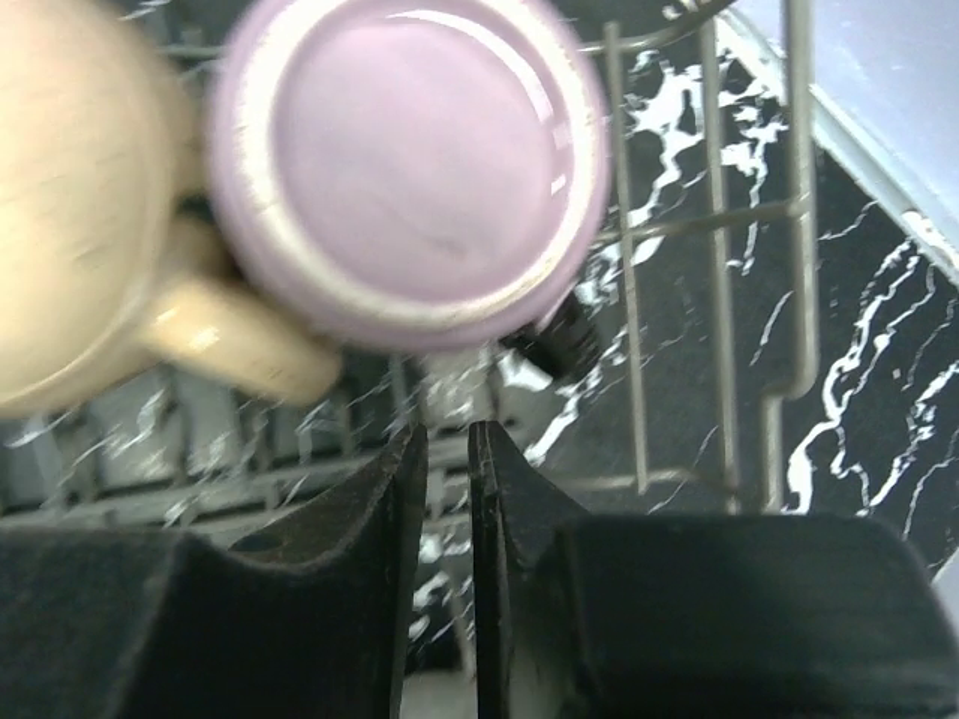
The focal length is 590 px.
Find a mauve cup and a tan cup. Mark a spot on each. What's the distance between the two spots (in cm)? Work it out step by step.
Mauve cup: at (411, 149), depth ≈ 11.7 cm
Tan cup: at (117, 283), depth ≈ 11.5 cm
Gap in the image plane ≈ 6.4 cm
Depth gap = 11.7 - 11.5 = 0.2 cm
Total distance = √(gap in the image plane² + depth gap²) = √(6.4² + 0.2²) = 6.4 cm
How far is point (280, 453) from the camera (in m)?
0.213
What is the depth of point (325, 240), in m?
0.116
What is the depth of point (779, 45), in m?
0.233
